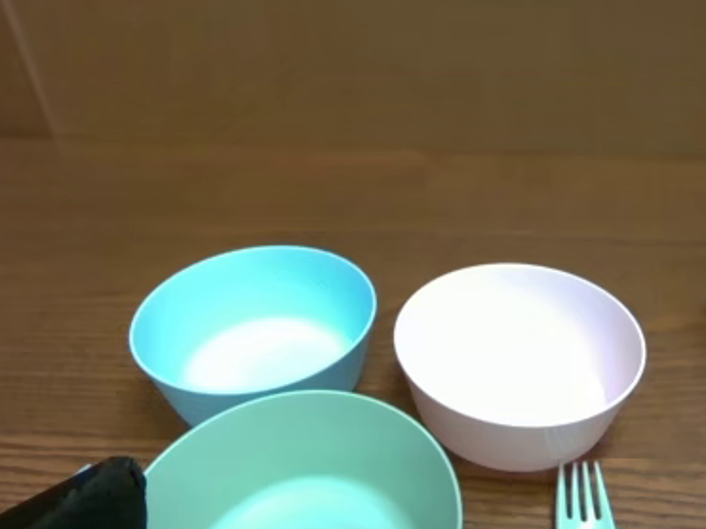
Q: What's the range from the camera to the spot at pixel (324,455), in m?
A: 0.273 metres
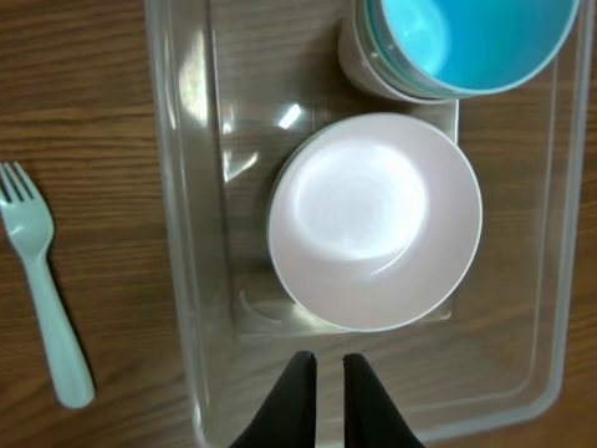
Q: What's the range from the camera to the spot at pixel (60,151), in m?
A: 0.252 metres
